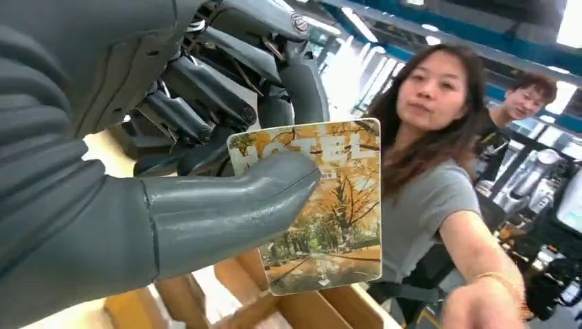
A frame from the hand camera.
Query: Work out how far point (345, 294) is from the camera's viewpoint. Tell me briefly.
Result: From the lens, point (345, 294) is about 13.1 inches away.
